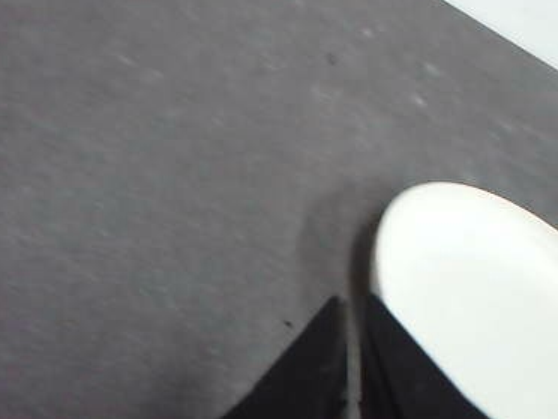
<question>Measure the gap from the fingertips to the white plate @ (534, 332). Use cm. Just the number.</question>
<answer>27.5</answer>
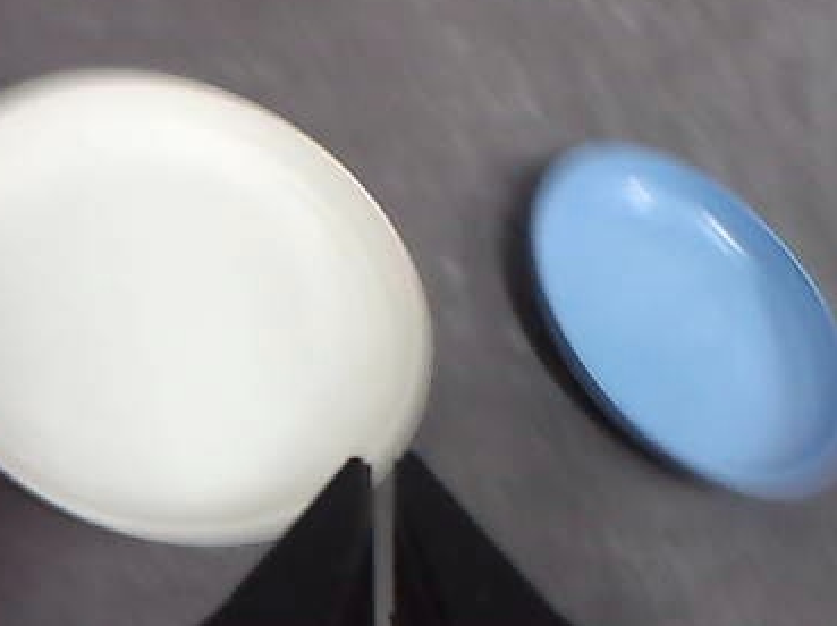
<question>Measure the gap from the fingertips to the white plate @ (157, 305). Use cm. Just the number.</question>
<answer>29.6</answer>
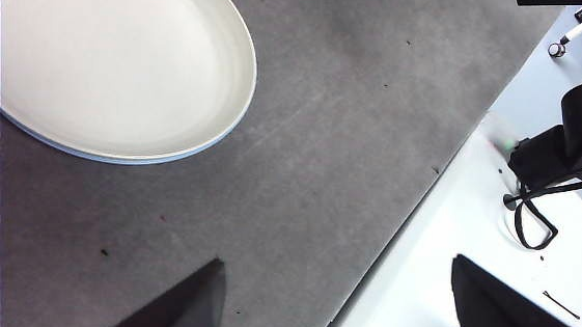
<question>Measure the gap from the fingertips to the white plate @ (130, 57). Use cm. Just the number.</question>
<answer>31.1</answer>
